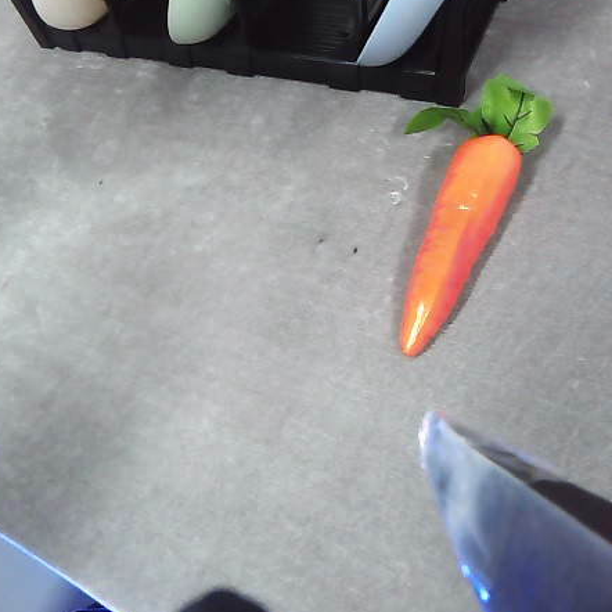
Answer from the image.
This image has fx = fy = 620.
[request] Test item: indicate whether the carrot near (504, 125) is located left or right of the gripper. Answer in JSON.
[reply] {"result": "right"}
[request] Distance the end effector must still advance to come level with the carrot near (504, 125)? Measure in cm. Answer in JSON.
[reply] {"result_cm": 28.6}
